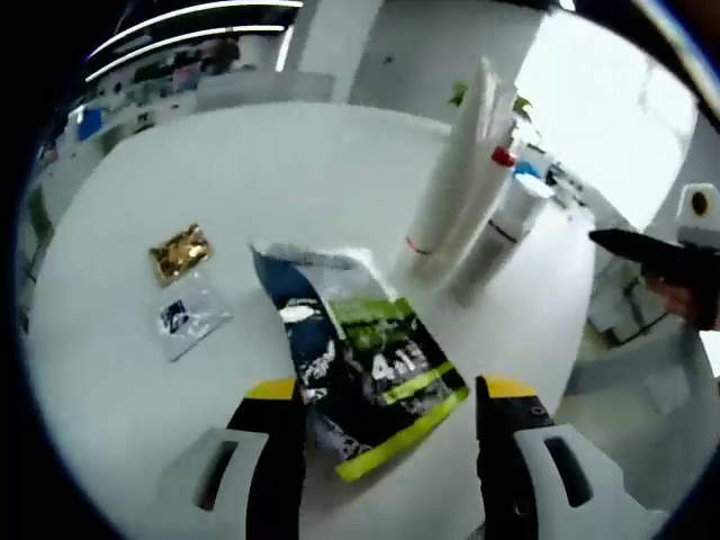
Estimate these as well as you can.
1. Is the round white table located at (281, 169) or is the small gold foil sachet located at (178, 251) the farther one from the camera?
The round white table
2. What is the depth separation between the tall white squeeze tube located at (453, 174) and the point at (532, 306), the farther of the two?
~3.9 inches
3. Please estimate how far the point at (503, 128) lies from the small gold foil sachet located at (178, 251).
~11.7 inches
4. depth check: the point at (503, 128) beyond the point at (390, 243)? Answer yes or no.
No
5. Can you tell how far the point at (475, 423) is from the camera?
~5.3 inches
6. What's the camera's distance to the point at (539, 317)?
~9.0 inches
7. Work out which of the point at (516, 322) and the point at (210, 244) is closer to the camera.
The point at (210, 244)
